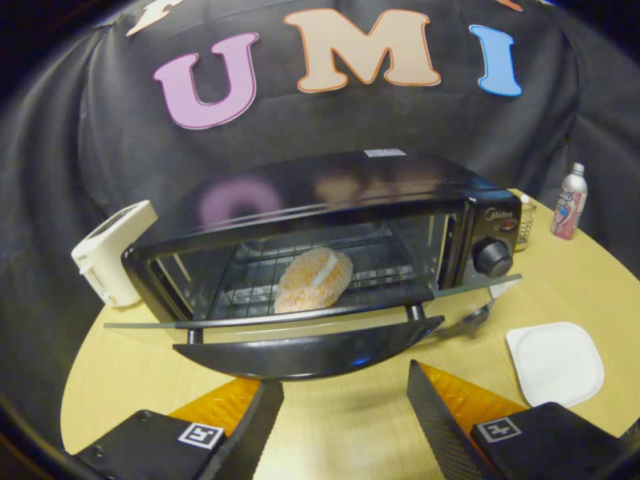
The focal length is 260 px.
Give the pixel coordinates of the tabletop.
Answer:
(342, 465)

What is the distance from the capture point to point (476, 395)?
8.0 centimetres

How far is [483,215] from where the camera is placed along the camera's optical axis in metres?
0.17

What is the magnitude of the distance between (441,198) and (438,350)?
200 millimetres

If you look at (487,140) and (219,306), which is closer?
(219,306)

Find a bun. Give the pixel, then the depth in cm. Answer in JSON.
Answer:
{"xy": [312, 280], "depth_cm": 21.9}

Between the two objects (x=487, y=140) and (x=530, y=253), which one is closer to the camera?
(x=530, y=253)

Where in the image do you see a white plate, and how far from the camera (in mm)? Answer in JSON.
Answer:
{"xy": [554, 363], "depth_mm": 174}

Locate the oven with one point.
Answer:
(326, 233)

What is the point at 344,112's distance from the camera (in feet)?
1.85

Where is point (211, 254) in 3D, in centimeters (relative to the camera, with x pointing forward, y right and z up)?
(28.8, -12.6, -1.6)

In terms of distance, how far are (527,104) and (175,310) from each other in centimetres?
96.2

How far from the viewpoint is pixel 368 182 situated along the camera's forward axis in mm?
208

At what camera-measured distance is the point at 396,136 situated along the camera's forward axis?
597mm

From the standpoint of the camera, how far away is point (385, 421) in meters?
0.18

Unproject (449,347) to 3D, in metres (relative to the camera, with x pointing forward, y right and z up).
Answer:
(0.249, 0.145, -0.138)

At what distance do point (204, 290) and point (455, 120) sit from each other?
2.318ft

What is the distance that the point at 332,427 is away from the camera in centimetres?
18.7

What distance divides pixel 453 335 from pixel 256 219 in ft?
0.86

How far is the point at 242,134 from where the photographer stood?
1.924 ft

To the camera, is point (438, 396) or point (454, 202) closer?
point (438, 396)
